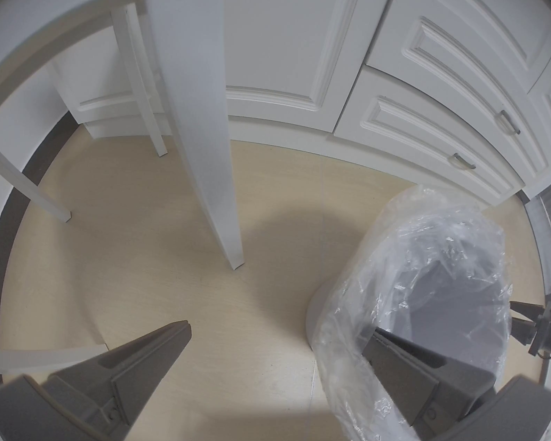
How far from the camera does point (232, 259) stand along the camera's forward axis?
0.272 meters

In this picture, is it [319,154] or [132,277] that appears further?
[319,154]

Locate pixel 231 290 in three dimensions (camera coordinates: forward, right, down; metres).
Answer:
(0.307, -0.080, 0.126)

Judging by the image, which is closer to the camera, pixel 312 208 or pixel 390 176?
pixel 312 208

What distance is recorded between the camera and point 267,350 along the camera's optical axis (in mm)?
267

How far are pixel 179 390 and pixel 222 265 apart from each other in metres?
0.252

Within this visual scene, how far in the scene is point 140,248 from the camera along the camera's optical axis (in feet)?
1.030

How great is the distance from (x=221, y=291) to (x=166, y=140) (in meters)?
0.455

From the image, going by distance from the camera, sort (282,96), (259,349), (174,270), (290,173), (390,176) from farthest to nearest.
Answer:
(390,176)
(290,173)
(282,96)
(174,270)
(259,349)

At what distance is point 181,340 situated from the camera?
3.08 inches

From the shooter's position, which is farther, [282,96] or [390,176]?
[390,176]

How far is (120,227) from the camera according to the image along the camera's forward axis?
327 millimetres

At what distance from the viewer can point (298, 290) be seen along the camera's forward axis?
1.058 feet

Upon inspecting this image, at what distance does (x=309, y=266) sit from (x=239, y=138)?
0.379 meters

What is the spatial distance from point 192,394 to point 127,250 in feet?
1.024

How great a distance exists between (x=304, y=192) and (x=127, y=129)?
56.9cm

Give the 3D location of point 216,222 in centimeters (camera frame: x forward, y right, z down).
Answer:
(15.4, -5.2, 0.1)

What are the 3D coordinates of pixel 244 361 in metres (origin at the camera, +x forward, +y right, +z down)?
(0.253, -0.052, 0.241)

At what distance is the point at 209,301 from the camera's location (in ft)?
0.957

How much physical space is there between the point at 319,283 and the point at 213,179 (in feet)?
0.972

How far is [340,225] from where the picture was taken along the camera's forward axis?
1.313 ft

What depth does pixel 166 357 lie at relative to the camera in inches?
2.42

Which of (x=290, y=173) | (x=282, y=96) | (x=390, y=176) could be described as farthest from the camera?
(x=390, y=176)
